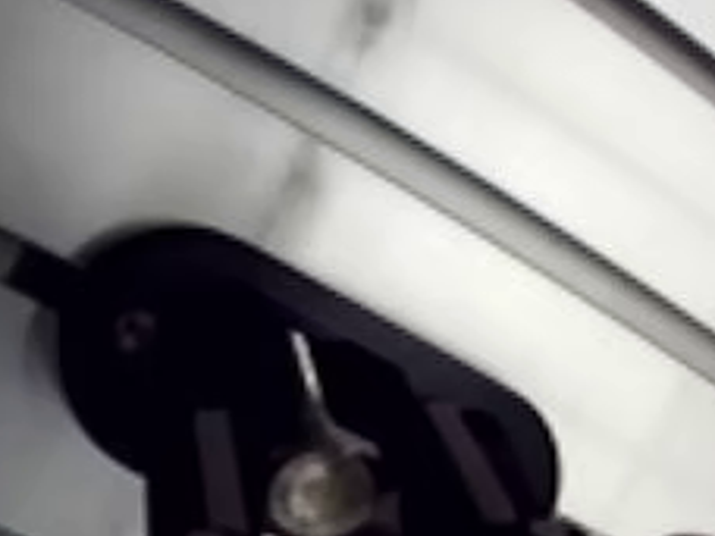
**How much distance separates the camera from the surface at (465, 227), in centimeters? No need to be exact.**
roughly 23 cm

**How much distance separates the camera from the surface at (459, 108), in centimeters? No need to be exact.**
roughly 23 cm

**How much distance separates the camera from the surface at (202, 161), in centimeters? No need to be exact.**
roughly 21 cm

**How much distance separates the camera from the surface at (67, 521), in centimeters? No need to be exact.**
roughly 21 cm

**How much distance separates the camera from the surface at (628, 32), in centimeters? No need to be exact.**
roughly 24 cm

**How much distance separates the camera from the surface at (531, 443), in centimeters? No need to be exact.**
roughly 23 cm

